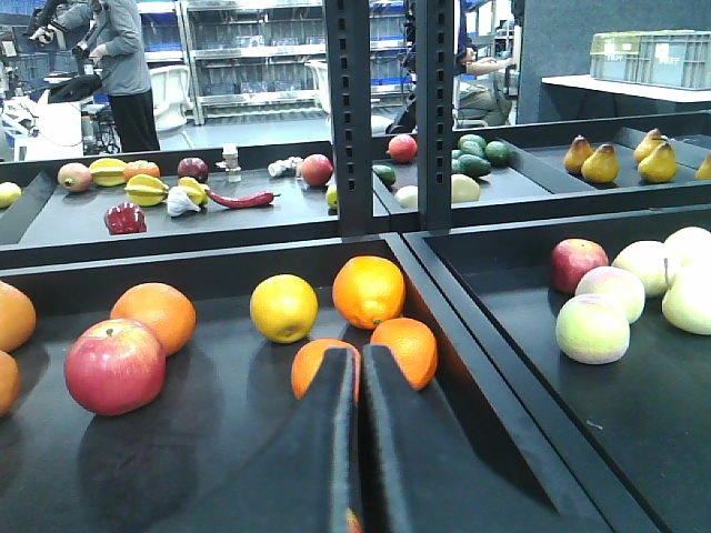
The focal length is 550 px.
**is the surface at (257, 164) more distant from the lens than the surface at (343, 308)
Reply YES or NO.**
YES

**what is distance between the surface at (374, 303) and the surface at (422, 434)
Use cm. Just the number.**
59.2

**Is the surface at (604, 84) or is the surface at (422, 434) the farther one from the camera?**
surface at (604, 84)

